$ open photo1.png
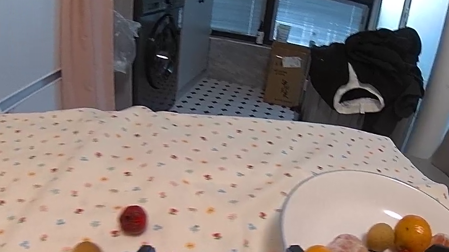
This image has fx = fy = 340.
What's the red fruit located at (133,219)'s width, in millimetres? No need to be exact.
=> 25mm
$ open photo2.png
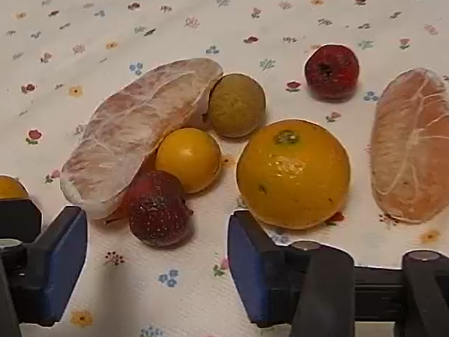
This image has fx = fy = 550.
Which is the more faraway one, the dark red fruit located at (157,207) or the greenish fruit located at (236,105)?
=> The greenish fruit
